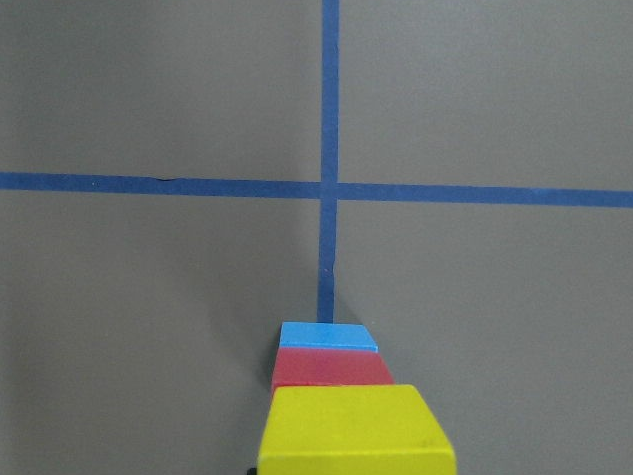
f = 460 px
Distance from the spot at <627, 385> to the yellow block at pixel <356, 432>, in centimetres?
24.1 centimetres.
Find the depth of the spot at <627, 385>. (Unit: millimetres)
285 millimetres.
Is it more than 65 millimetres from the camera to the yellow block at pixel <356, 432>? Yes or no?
Yes.
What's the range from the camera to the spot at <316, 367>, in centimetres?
20.3 centimetres.
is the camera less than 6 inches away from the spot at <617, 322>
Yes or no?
No.
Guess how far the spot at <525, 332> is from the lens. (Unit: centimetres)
28.2 centimetres.
